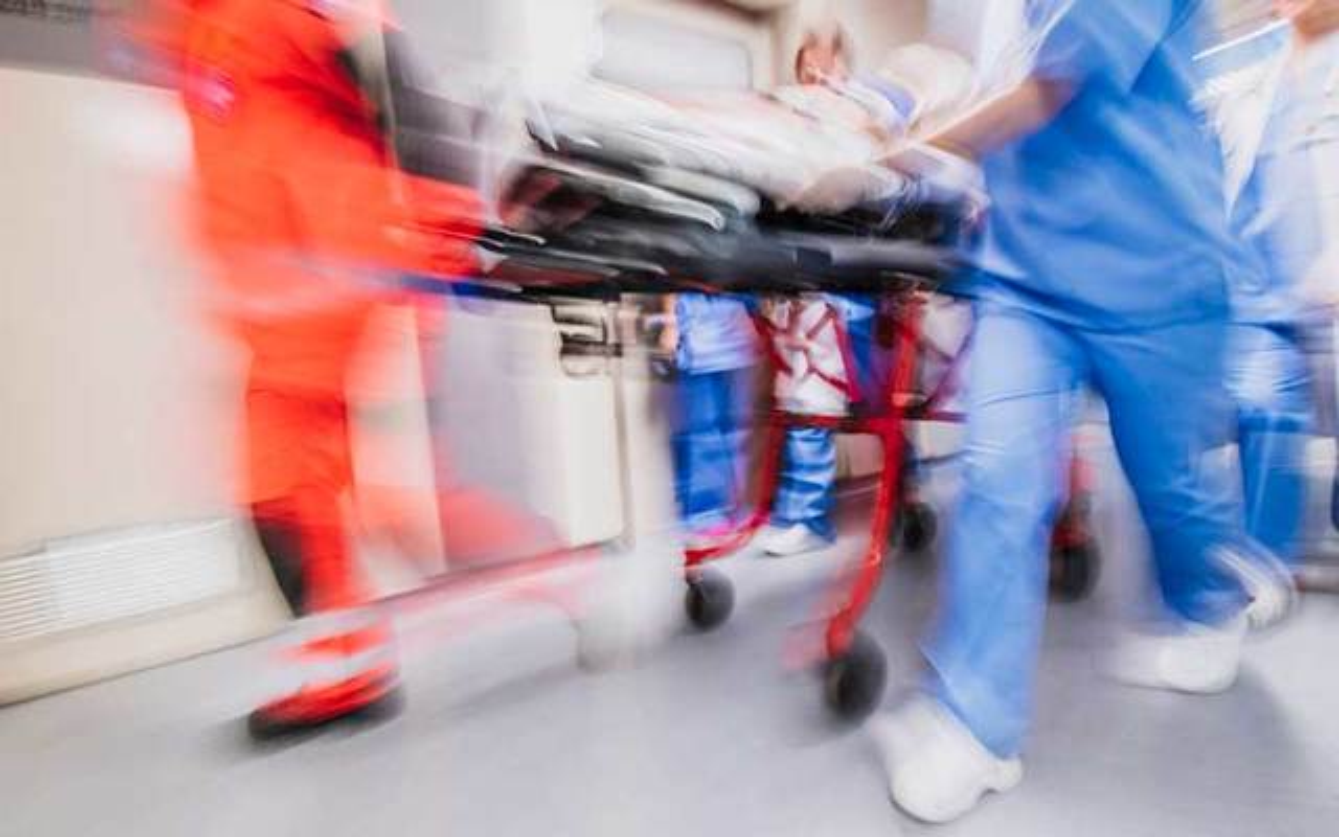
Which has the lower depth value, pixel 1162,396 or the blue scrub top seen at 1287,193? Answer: pixel 1162,396
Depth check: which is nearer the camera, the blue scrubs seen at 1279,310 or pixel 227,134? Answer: pixel 227,134
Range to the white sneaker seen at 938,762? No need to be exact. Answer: ~1.4 m
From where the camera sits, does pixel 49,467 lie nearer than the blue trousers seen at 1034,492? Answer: no
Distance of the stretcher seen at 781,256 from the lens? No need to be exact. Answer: ~1.5 m
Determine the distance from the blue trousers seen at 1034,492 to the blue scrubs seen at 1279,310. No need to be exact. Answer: ~1.2 m
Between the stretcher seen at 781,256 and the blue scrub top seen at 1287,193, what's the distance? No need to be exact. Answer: ~1.6 m
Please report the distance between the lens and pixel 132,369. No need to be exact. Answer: ~2.2 m
